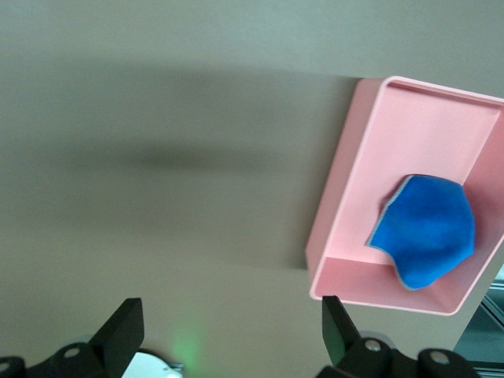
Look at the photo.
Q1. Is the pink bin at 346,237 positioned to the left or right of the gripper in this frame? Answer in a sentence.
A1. In the photo, the pink bin at 346,237 is found to the right of the gripper.

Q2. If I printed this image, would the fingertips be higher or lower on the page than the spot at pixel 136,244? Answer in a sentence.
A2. In the image, the fingertips appear lower than the spot at pixel 136,244.

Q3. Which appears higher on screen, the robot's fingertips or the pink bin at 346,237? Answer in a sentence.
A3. The pink bin at 346,237 is higher in the 2D image.

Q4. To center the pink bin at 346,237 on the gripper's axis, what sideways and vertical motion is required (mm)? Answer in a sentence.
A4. The alignment correction needed for the pink bin at 346,237 in the gripper frame is 176 millimeters to the right and 65 millimeters down.

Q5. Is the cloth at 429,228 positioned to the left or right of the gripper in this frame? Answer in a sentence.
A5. In the photo, the cloth at 429,228 is found to the right of the gripper.

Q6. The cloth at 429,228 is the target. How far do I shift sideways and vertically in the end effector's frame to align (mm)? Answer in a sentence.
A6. The in-plane displacement from the gripper axis to the cloth at 429,228 amounts to 280 millimeters to the right and 33 millimeters down.

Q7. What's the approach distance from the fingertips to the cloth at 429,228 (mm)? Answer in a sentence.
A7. Only counting the approach direction, the cloth at 429,228 is forward of the fingertip plane by 291 millimeters.

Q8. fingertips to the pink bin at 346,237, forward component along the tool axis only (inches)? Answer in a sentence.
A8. The remaining forward travel before the fingers are even with the pink bin at 346,237 is 14.2 inches.

